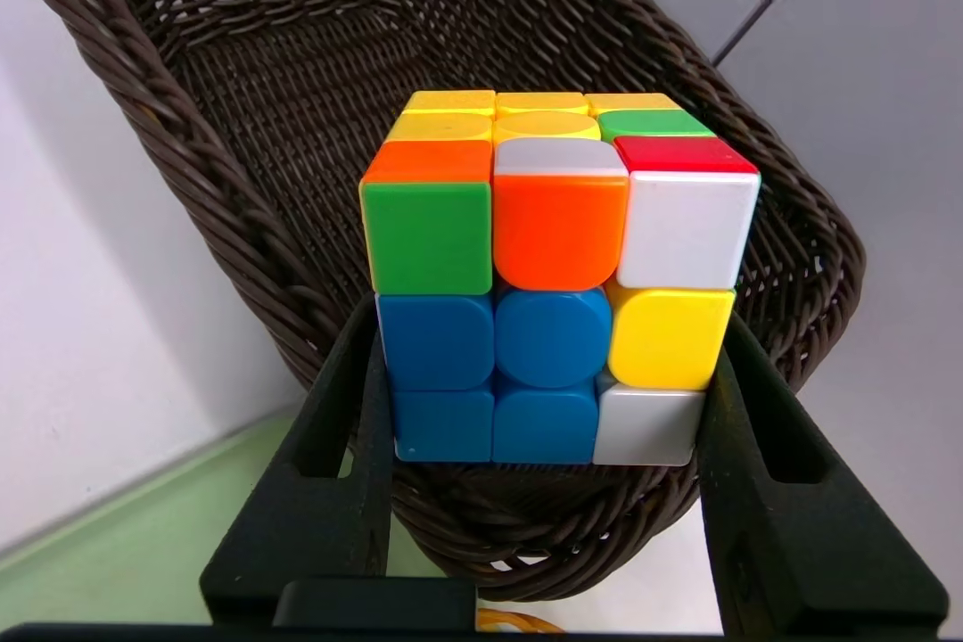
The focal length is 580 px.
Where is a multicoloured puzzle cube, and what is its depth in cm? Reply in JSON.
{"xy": [557, 203], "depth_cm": 8.8}
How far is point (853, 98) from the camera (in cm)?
20.1
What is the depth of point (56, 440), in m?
0.187
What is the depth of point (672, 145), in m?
0.096
